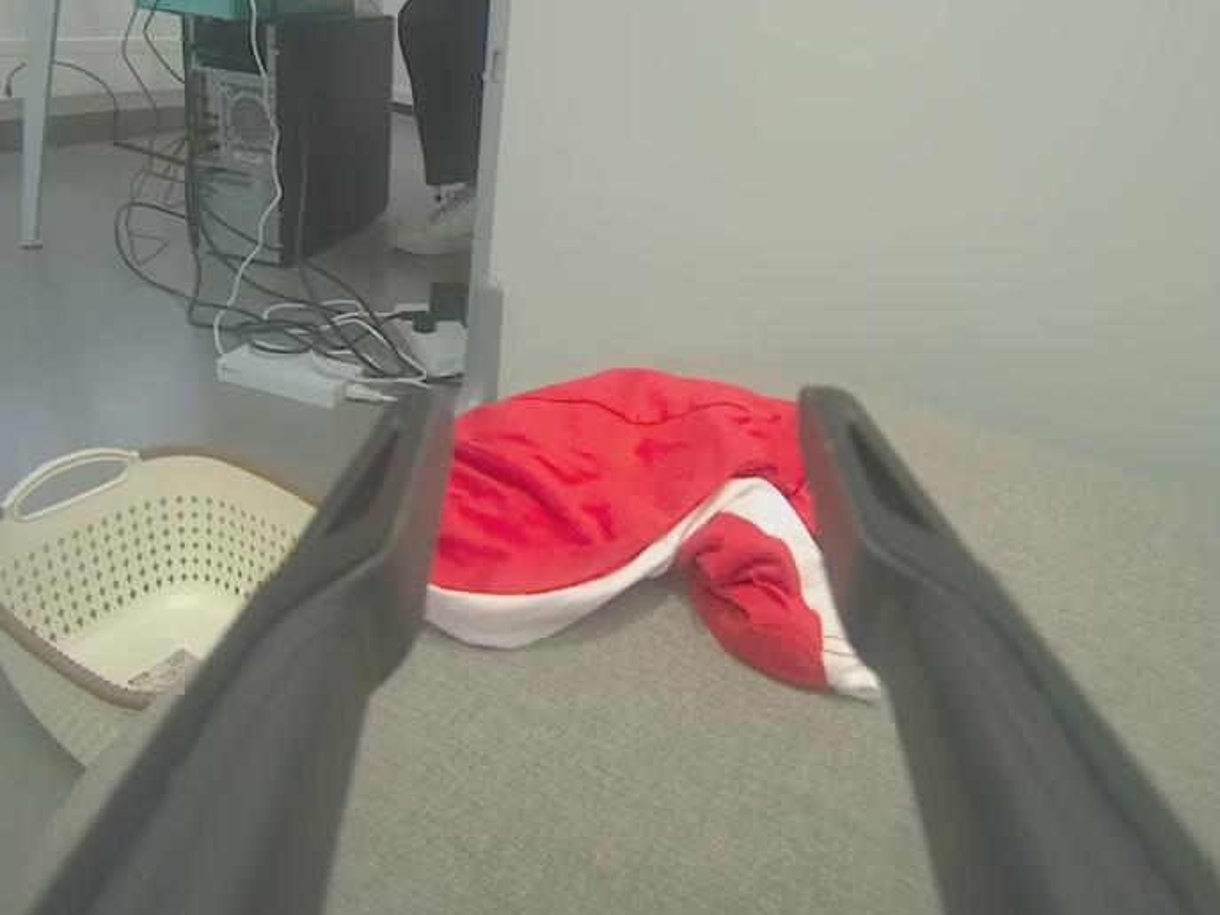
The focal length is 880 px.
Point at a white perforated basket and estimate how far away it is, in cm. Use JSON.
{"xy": [114, 574], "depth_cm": 79.9}
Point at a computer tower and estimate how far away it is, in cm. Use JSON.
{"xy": [295, 135], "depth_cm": 160.1}
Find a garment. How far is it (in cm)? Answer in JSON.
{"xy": [627, 473], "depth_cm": 38.7}
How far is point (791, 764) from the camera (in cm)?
27.9
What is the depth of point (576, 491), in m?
0.37
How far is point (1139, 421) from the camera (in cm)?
77.0
